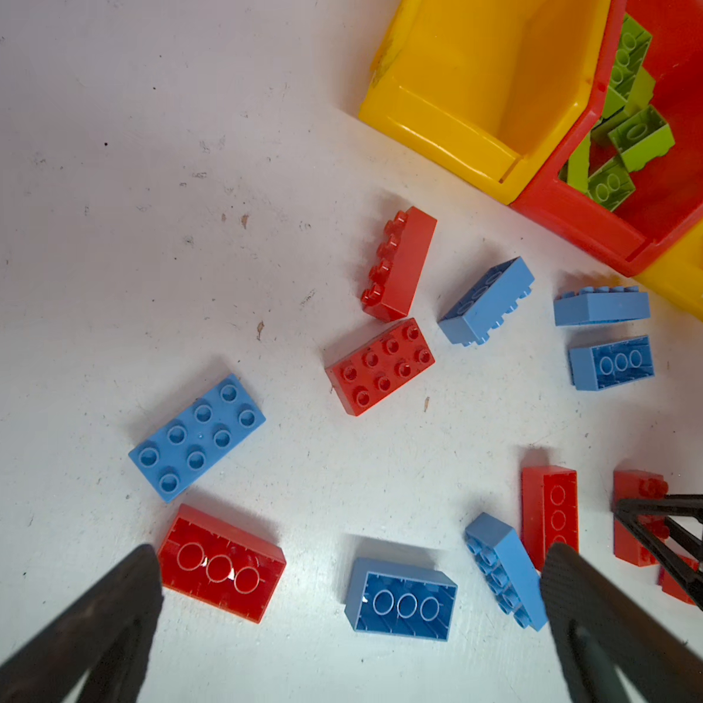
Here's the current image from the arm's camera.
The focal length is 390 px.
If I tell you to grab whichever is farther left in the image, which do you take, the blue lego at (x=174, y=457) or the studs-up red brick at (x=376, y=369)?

the blue lego

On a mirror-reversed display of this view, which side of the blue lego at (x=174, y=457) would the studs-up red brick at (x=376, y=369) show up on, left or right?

left

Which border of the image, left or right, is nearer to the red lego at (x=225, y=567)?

left

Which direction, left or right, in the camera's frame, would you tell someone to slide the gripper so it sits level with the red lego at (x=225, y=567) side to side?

left

